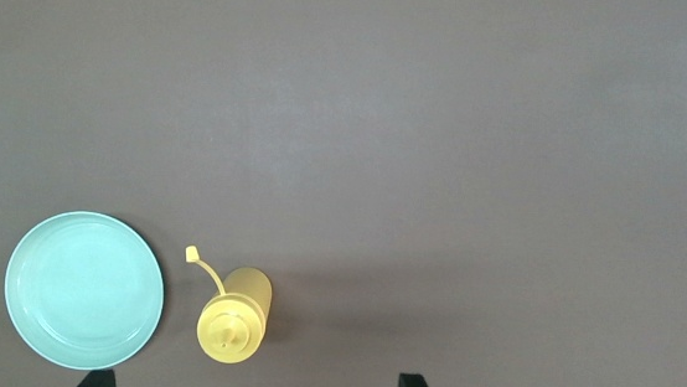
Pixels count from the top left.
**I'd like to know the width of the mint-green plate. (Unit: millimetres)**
around 196 mm

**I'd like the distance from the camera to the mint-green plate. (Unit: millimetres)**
around 606 mm

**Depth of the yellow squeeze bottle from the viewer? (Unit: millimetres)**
around 440 mm

